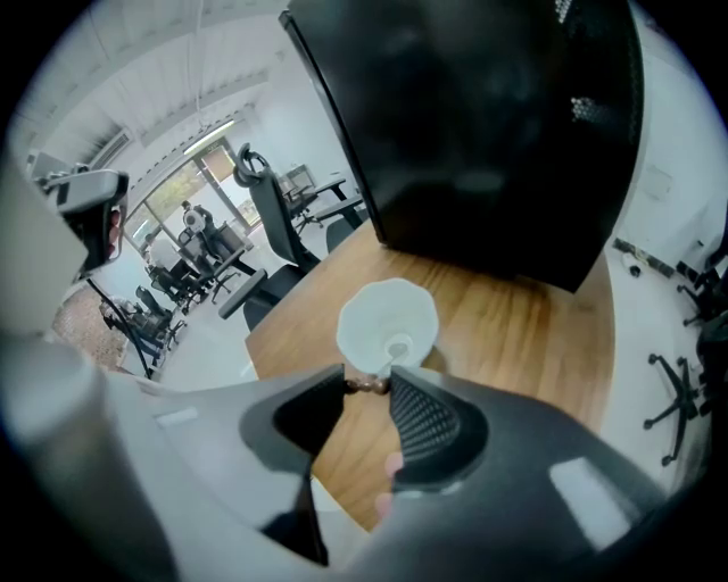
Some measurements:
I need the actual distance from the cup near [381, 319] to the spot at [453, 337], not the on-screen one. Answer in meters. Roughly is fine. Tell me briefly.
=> roughly 0.1 metres
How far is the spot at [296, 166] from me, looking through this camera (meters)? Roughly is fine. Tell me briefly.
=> Estimated at 3.2 metres.
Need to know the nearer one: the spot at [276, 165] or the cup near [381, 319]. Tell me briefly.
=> The cup near [381, 319], it seems.
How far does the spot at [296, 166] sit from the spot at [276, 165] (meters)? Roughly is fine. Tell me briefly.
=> Straight line: 1.0 metres.
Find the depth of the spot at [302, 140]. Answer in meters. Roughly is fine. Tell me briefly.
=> Its depth is about 2.5 metres.
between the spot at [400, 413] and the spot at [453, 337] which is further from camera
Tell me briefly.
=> The spot at [453, 337], it's more distant.
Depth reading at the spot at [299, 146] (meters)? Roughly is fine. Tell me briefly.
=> Around 2.7 metres.
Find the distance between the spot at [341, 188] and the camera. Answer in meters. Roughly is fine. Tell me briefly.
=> Its depth is about 2.6 metres.
